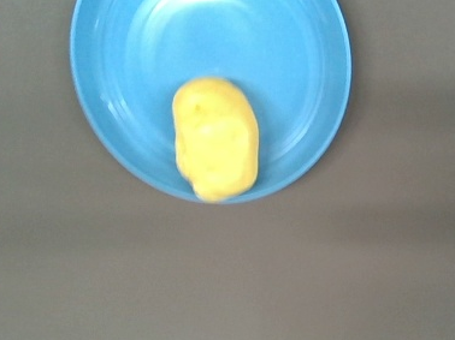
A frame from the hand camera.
The span of the potato along its longest direction is 9 centimetres.
The potato has a width of 6 centimetres.
Along the camera's viewing axis, the plate is 33 centimetres out.
Along the camera's viewing axis, the potato is 32 centimetres out.
